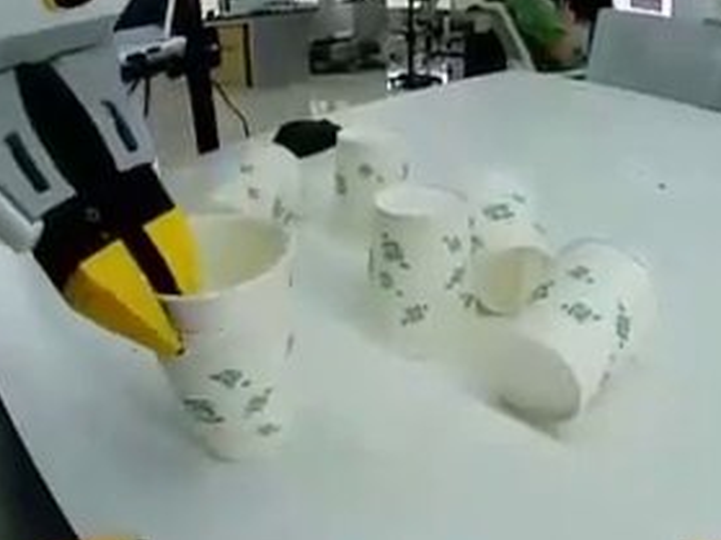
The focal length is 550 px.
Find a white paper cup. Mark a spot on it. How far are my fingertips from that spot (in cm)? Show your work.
Where the fingertips would meet: at (453, 514), depth ≈ 12.8 cm
White paper cup: at (373, 166), depth ≈ 40.4 cm
Forward = object depth − fingertip depth = 40.4 − 12.8 = 27.6 cm
Right of the fingertips ≈ -3.8 cm
Down from the fingertips ≈ -15.0 cm
Straight-line distance = √(forward² + right² + down²) = √(27.6² + (-3.8)² + (-15.0)²) = 31.6 cm
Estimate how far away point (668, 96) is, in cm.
101.3
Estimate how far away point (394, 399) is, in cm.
28.7
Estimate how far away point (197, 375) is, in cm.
20.6
